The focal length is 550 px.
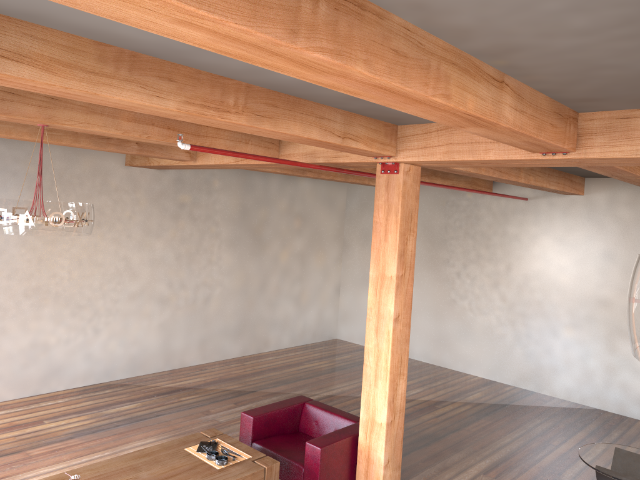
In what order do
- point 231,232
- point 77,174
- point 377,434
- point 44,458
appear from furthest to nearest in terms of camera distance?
point 231,232
point 77,174
point 44,458
point 377,434

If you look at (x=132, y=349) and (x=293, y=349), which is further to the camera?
(x=293, y=349)

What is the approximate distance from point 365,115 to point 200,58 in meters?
1.69

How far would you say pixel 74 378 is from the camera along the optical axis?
752 centimetres

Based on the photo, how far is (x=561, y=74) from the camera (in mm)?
2821

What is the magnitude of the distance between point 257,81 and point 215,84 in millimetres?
268

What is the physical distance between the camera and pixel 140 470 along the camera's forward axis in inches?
166

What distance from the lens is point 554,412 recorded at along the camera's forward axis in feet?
25.6

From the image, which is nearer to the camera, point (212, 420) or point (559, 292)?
point (212, 420)

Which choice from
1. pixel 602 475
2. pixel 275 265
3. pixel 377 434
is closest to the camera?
pixel 602 475

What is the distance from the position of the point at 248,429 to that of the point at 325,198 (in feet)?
20.5

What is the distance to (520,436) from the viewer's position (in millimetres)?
6854

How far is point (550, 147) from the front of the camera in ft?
11.7

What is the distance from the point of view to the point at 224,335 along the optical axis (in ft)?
30.7

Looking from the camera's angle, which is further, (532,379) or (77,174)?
(532,379)

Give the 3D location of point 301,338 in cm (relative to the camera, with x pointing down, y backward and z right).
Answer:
(241, -1077, -36)

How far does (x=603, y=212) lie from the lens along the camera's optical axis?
322 inches

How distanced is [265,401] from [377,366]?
122 inches

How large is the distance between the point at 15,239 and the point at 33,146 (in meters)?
1.18

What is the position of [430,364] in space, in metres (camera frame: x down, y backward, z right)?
(2.71, -10.01, 2.01)

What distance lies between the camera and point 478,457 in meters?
6.17

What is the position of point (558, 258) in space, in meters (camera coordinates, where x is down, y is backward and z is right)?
(0.68, -8.59, 3.70)

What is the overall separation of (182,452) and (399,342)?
2046 mm
